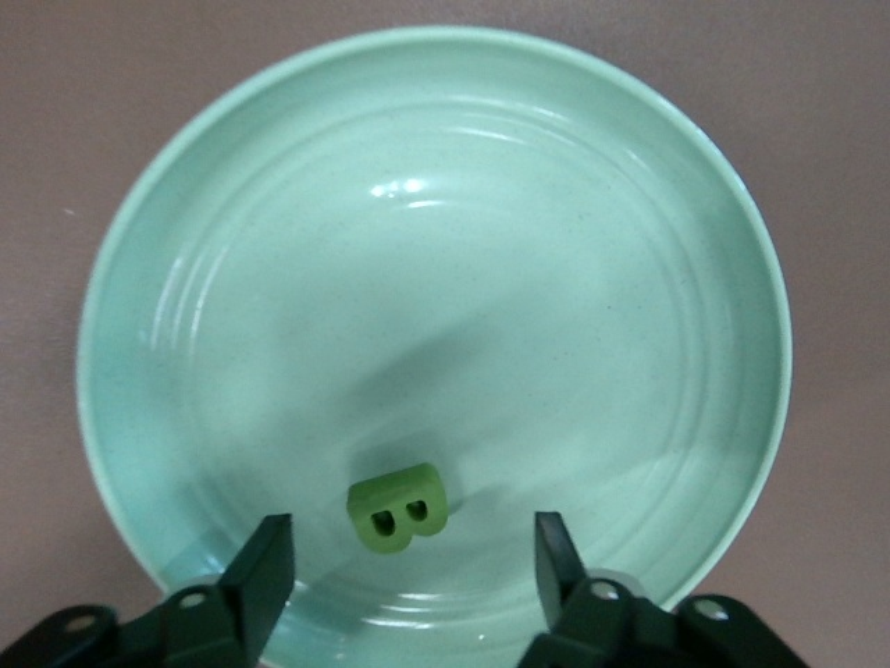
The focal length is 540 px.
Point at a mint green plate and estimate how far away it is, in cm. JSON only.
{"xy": [452, 249], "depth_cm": 15.9}
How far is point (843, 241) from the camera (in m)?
0.17
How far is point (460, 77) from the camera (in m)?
0.14
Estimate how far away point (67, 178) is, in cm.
15.0
